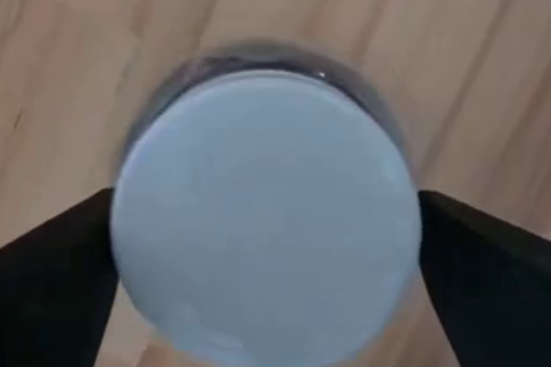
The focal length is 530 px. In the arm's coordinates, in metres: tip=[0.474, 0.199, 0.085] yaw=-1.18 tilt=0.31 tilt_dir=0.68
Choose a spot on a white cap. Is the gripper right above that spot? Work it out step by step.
White cap: pixel (264, 220)
Spot straight below the gripper: (279, 218)
Error right in the image: about -0.002 m
Error up in the image: about 0.006 m
Image right, in the arm's axes = (cos(yaw), sin(yaw)) = (cos(-1.18), sin(-1.18)) = (0.381, -0.925)
Image up, in the arm's axes = (-sin(yaw), cos(yaw)) = (0.925, 0.381)
Move = error right * image right + error up * image up = -0.002 * (0.381, -0.925) + 0.006 * (0.925, 0.381) = (0.005, 0.004) m
Target = tip + move = (0.474, 0.199) + (0.005, 0.004) = (0.479, 0.203) m
Length of the move = sqrt(0.005^2 + 0.004^2) = 0.006 m
Lined up (within 0.02 m)? 0.006 < 0.02, so yes
